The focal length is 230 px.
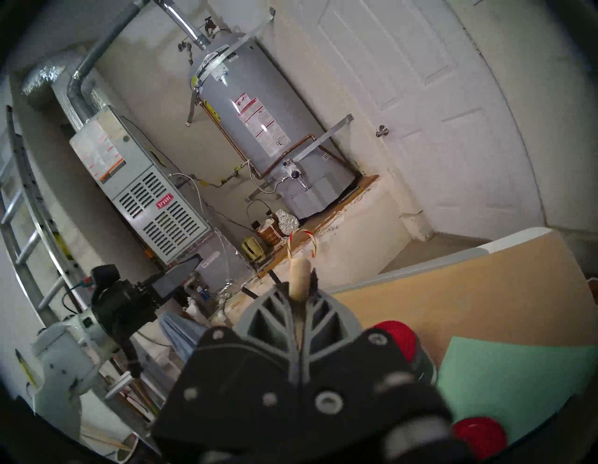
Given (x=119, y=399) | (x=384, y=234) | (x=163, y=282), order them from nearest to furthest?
(x=163, y=282)
(x=119, y=399)
(x=384, y=234)

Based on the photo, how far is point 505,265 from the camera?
0.283m

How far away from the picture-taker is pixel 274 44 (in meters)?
1.520

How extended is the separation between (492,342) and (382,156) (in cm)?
143.9

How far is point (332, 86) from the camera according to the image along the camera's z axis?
139.0 cm

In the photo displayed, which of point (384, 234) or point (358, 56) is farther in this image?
point (384, 234)

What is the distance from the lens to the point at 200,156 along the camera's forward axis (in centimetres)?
201.2

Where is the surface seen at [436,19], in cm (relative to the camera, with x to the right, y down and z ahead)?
(51.7, -76.4, 65.0)

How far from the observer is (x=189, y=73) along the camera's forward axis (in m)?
1.551

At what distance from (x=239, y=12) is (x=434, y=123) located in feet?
5.438

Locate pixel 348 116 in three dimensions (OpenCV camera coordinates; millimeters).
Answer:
(347, -727, 1448)

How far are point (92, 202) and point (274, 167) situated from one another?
1407 mm

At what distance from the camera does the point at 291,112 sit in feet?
5.191

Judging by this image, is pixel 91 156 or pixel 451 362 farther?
pixel 91 156

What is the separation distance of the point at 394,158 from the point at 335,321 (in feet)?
5.190

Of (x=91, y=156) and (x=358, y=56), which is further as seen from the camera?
(x=91, y=156)

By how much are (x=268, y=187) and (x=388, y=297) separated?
5.296 feet

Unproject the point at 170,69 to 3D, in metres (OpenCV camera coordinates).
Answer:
(-1.165, -1.455, 1.850)

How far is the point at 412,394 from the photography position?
5.2 centimetres

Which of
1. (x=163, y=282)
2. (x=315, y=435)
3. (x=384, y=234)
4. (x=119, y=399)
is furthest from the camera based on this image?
(x=384, y=234)

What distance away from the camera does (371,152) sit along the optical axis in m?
1.557

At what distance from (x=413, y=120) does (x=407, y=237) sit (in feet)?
3.118

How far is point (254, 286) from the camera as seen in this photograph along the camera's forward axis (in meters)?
1.493
